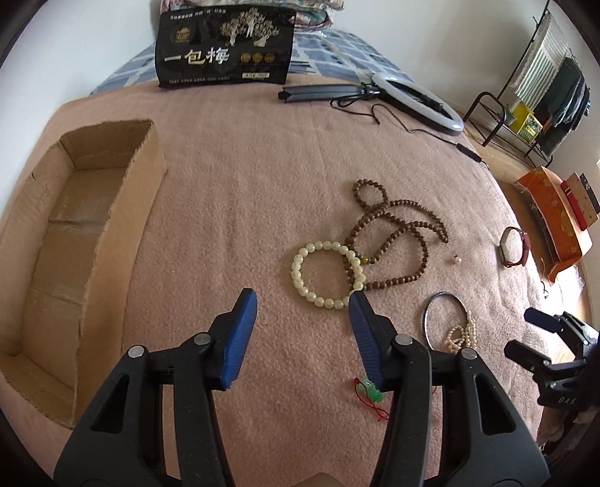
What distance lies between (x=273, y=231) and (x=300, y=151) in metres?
0.116

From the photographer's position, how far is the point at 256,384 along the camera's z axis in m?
0.137

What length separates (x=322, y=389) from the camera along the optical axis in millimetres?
142

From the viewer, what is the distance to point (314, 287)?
0.181 metres

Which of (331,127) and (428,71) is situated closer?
(331,127)

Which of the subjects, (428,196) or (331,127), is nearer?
(428,196)

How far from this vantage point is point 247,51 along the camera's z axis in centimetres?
28.4

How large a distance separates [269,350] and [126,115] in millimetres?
387

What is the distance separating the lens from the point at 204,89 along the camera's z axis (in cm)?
30.6

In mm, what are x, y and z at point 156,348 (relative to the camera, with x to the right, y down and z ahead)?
(-108, 84, 133)

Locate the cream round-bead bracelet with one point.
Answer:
(300, 277)

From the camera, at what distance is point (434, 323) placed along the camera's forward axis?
0.596 feet

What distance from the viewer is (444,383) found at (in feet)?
0.201

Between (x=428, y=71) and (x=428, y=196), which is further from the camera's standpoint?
(x=428, y=71)

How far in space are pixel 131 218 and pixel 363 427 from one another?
244 millimetres

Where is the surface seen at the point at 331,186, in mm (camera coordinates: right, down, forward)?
(32, -52, 240)

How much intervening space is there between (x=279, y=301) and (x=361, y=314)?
87 millimetres

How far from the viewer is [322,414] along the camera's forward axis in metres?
0.132
